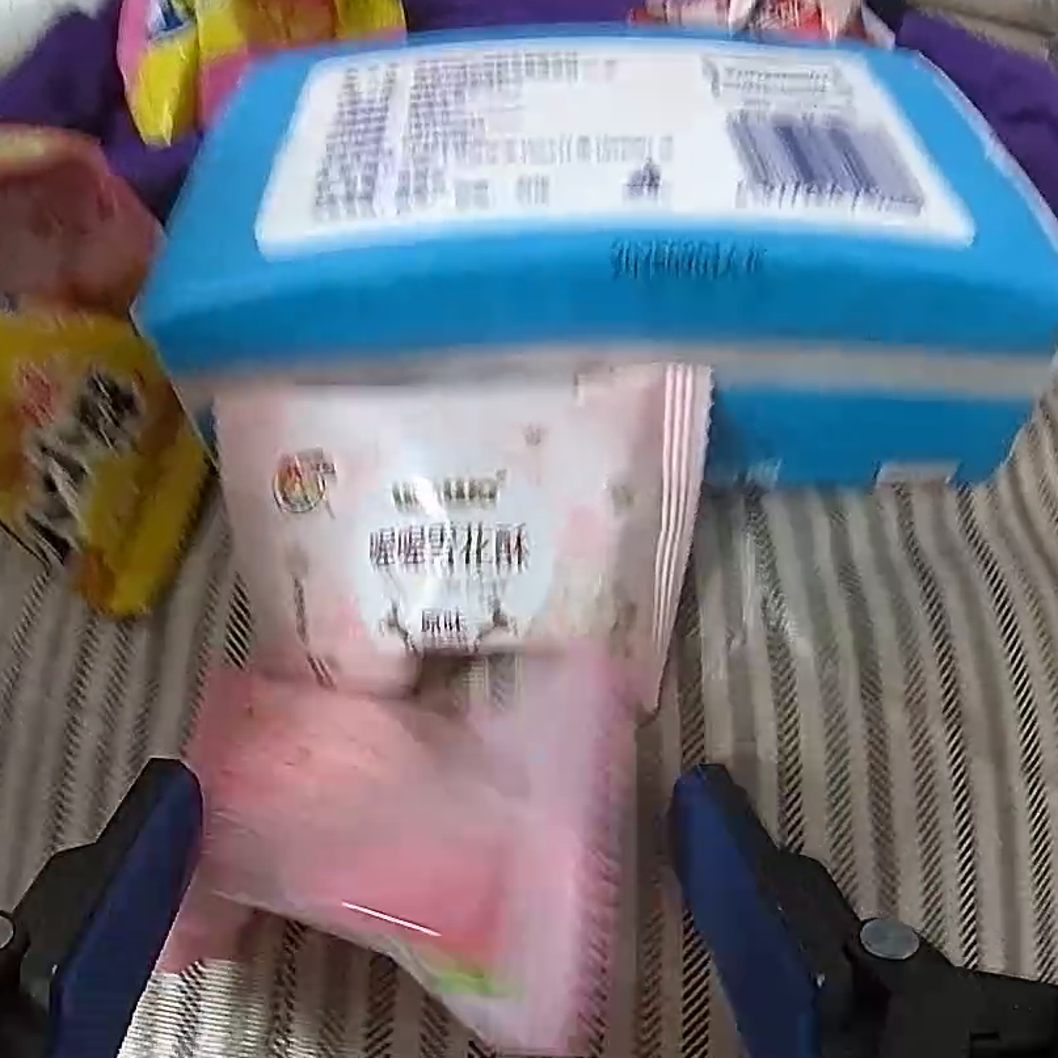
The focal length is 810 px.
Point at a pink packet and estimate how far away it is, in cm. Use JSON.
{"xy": [409, 521], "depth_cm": 11.8}
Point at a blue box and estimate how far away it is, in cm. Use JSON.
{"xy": [817, 226], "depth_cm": 10.1}
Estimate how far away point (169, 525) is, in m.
0.155
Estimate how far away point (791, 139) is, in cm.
11.1
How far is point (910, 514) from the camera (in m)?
0.138
